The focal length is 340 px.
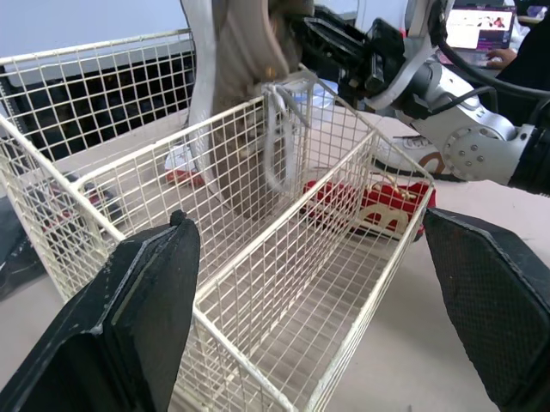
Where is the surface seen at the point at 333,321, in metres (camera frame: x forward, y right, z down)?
(0.297, 0.050, 0.105)

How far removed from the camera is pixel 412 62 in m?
0.260

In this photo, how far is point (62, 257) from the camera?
0.754 feet

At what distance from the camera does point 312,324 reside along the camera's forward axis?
292 mm

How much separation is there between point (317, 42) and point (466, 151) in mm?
158

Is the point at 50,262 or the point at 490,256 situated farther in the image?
the point at 50,262

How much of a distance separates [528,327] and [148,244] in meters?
0.075

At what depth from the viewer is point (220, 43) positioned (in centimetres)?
25.4

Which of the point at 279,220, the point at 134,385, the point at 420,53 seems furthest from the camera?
the point at 420,53

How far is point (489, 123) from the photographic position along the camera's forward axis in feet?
0.903

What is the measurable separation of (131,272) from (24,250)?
33.9 cm

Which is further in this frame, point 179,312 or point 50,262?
point 50,262

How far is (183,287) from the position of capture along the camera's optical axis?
0.084 m

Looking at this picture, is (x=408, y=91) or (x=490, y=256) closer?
(x=490, y=256)

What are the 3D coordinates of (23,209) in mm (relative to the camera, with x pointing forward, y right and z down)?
(218, -166, 4)

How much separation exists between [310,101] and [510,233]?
255 millimetres

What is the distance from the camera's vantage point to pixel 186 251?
3.46 inches

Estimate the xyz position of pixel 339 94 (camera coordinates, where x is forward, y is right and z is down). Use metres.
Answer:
(0.297, 0.055, -0.096)

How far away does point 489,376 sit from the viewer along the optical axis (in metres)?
0.071

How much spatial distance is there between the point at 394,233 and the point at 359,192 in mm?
62

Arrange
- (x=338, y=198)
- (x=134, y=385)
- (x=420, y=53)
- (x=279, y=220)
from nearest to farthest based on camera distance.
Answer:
(x=134, y=385) < (x=279, y=220) < (x=420, y=53) < (x=338, y=198)

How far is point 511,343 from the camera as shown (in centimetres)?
6.3

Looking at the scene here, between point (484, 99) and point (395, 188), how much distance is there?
123 millimetres
